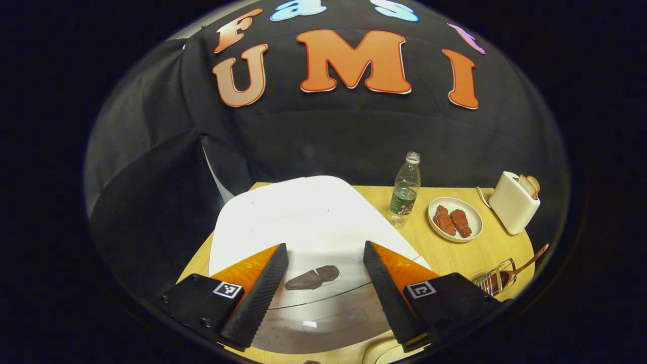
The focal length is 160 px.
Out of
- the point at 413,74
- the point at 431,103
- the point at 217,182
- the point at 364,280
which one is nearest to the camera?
the point at 364,280

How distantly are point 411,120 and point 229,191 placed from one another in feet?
3.394

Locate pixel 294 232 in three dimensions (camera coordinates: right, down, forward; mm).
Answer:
(-35, 67, 184)

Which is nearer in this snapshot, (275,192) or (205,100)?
(275,192)

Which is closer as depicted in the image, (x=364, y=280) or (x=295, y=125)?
(x=364, y=280)

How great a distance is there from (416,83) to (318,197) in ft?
1.730

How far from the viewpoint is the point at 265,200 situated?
0.245 m

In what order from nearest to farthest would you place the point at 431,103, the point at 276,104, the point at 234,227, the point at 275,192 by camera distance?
the point at 234,227, the point at 275,192, the point at 431,103, the point at 276,104

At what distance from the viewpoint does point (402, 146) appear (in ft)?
1.713

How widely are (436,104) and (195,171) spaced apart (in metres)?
1.142

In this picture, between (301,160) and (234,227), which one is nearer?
(234,227)

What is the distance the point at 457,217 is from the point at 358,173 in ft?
1.377

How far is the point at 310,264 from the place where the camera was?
0.460 ft

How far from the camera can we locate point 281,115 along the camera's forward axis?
0.552 meters

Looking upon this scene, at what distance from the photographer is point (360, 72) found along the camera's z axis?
0.389 m

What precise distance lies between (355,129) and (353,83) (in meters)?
0.185

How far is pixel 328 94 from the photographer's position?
1.515 ft

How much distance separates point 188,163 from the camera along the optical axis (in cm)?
61.8

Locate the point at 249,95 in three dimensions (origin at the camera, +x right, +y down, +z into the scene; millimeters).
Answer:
(-299, -408, 515)

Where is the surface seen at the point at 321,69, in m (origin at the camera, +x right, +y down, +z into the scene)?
(-0.005, -0.423, 0.403)

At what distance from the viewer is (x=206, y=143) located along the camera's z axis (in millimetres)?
709

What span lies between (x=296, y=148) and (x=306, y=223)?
1.611 ft

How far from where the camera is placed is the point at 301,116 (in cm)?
53.5
